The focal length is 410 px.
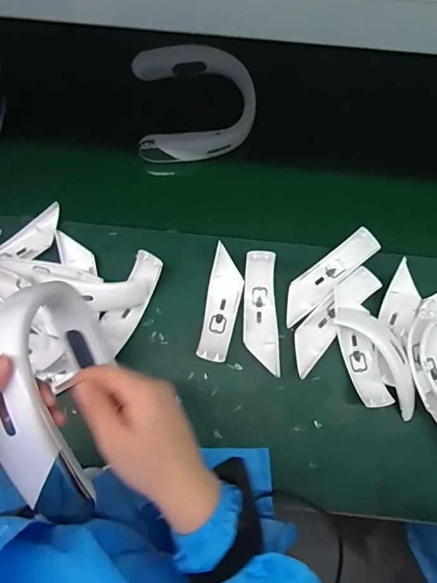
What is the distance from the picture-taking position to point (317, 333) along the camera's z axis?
0.626 m

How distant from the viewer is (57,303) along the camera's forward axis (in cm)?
45.9

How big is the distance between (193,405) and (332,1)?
508mm

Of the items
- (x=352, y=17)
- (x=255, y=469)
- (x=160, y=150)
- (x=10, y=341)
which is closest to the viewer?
(x=352, y=17)

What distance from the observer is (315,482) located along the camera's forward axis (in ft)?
1.936

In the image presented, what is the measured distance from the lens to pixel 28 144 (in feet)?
2.571

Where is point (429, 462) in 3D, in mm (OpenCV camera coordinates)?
(305, 246, 596)

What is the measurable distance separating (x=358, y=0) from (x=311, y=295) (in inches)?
17.27

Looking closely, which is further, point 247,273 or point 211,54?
point 211,54

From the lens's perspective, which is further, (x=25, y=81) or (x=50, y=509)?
(x=25, y=81)

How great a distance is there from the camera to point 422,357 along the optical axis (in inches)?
23.36

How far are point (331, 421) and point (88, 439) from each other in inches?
14.20

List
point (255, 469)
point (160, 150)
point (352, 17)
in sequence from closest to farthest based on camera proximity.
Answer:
point (352, 17), point (255, 469), point (160, 150)

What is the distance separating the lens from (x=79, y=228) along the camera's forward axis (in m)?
0.673

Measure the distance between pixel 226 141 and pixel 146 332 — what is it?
0.340 metres

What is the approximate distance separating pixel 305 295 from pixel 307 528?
60.2 cm

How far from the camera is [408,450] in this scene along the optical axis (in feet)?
1.975

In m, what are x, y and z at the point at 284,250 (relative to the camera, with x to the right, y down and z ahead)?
(0.107, -0.066, 0.667)

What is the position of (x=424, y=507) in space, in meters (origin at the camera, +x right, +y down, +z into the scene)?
(0.291, 0.304, 0.583)

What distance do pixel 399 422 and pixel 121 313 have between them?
446mm

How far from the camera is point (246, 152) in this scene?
73.6 cm

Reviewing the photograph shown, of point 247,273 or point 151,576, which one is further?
point 247,273

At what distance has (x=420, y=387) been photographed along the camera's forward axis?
1.946 feet
